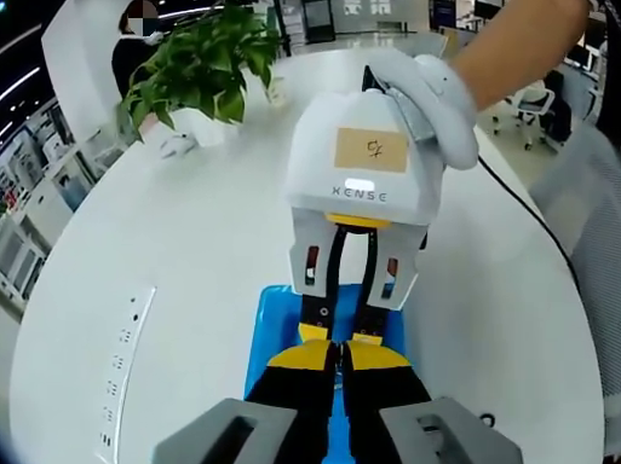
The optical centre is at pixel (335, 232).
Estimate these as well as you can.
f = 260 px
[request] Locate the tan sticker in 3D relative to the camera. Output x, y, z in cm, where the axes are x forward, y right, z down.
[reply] (8.9, 0.9, -2.8)
